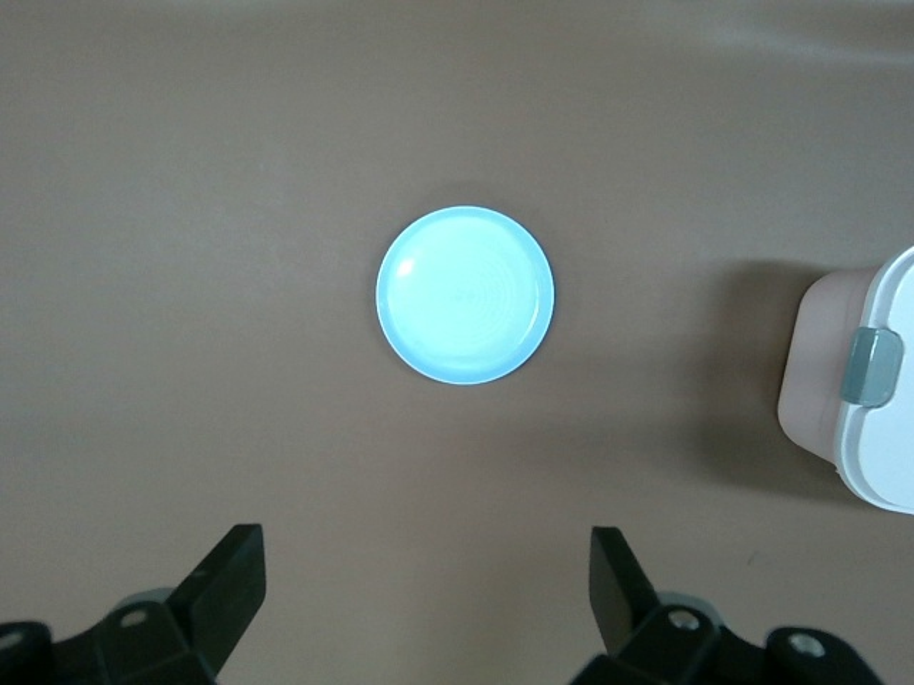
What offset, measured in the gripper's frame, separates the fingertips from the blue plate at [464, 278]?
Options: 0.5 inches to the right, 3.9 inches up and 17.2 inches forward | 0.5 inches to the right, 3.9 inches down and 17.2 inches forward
0.5 inches to the right, 3.9 inches up and 17.2 inches forward
